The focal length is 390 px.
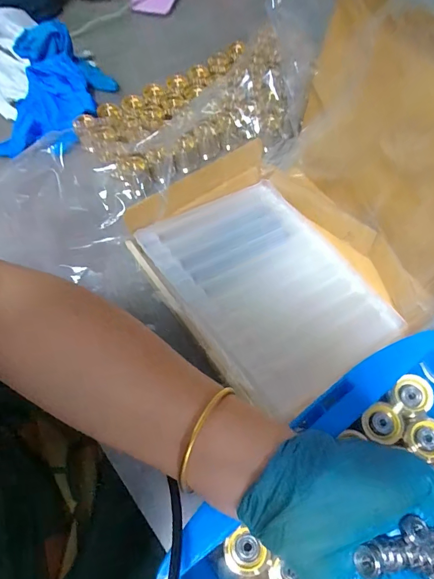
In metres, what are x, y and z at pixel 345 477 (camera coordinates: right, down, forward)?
(0.064, 0.093, 0.180)

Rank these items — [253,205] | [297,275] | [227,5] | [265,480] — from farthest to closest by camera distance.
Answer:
1. [227,5]
2. [253,205]
3. [297,275]
4. [265,480]

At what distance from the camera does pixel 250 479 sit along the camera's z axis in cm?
18.6

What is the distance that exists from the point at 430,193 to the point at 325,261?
10.7cm

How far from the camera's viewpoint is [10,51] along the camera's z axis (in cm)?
55.1

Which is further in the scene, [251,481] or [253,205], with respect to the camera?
[253,205]

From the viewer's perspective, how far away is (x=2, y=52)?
56.2cm

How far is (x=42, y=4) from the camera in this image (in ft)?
1.86

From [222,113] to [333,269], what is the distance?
23.8 centimetres

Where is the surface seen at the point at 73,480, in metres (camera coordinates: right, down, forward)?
(-0.124, 0.167, 0.328)

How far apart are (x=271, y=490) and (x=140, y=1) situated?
673 mm

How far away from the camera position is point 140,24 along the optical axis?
60.7cm

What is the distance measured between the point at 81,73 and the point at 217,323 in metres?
0.39

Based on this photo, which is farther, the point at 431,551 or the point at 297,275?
the point at 297,275

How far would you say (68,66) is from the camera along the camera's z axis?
501 mm

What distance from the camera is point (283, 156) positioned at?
409mm

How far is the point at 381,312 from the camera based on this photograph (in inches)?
13.86

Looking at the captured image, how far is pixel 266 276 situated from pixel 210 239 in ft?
0.22

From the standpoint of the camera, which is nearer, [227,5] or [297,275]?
[297,275]

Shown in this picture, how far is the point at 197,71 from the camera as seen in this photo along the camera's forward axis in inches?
19.64

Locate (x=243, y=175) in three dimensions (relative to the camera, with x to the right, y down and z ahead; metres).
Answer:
(0.029, -0.118, 0.418)

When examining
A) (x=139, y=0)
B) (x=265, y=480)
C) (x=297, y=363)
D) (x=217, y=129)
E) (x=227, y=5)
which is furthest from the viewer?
(x=227, y=5)

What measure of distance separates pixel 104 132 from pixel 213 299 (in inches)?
10.64
